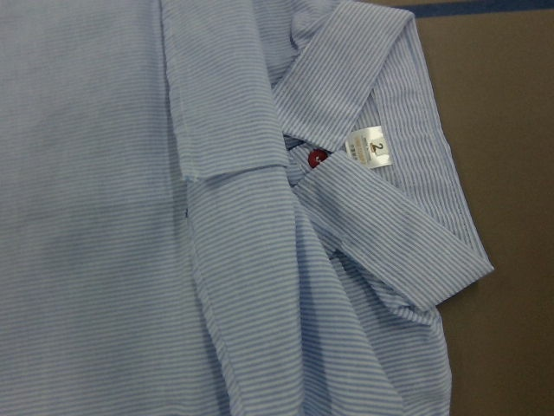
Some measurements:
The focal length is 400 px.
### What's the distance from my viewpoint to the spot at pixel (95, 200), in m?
0.232 m.

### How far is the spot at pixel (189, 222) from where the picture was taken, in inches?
8.8 in.

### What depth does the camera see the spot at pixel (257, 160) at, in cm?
21.4 cm.

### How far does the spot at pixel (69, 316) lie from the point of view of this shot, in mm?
219 mm.

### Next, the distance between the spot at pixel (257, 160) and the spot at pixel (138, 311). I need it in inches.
4.1 in.

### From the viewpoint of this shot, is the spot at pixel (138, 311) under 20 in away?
Yes.

